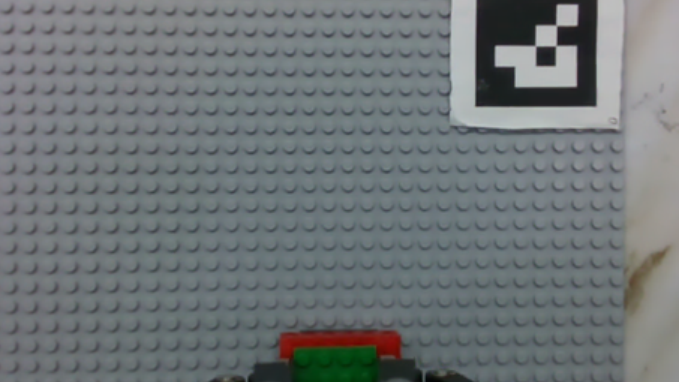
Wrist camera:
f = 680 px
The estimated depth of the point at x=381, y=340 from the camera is 27.0 cm.
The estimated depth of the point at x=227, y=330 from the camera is 27.8 cm.
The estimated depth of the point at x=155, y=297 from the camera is 27.6 cm.
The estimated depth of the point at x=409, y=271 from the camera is 28.0 cm.
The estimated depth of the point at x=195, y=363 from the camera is 27.6 cm.
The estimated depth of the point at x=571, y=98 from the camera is 27.9 cm.
